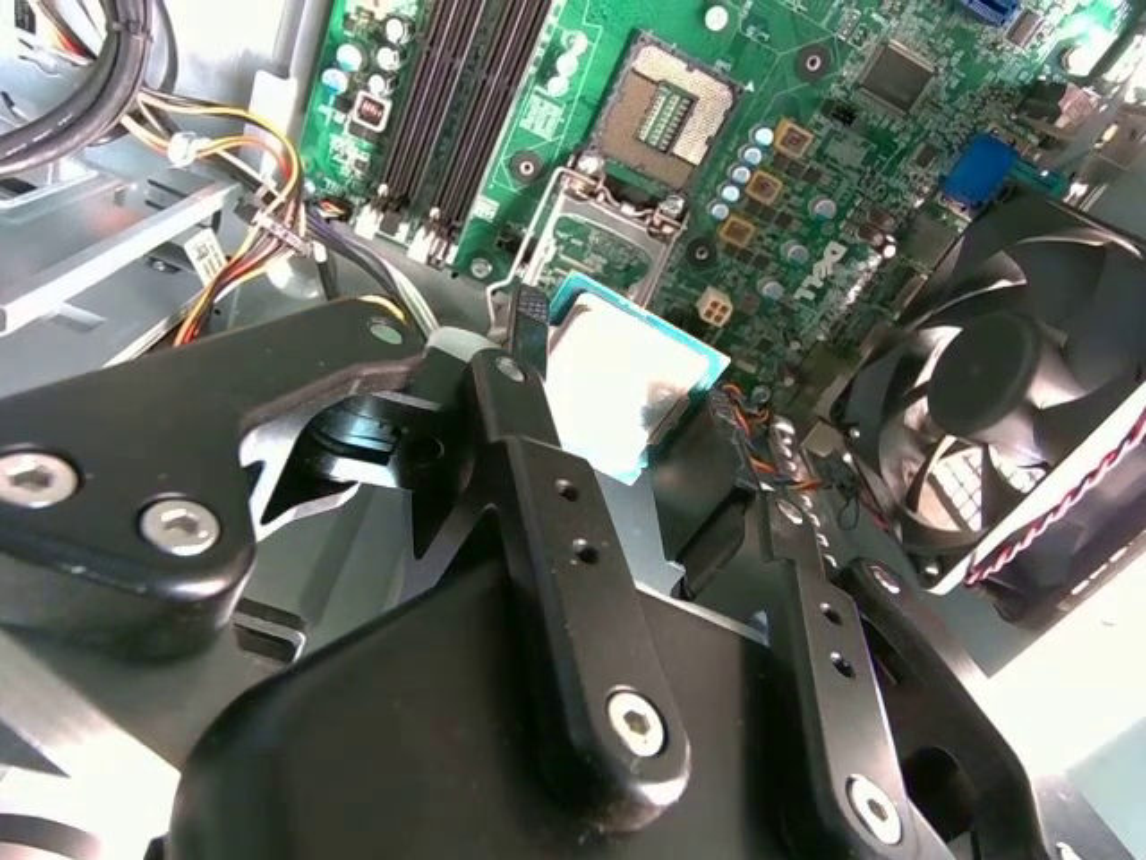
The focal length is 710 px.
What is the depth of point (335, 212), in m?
0.263
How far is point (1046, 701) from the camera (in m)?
0.176
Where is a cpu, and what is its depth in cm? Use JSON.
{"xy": [627, 368], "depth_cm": 14.6}
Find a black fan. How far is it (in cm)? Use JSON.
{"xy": [1003, 384], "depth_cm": 18.5}
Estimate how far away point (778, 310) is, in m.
0.290
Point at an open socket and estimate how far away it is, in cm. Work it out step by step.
Location: (667, 122)
Endpoints: (615, 89), (715, 139)
Size in the image = sqrt((715 - 615)^2 + (139 - 89)^2) = 112 px
Real size ≈ 4.0 cm
Distance from the camera = focal length * real size / size in the image = 710 * 4.0 / 112 = 25.4 cm
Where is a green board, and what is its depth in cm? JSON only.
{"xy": [815, 199], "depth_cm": 26.2}
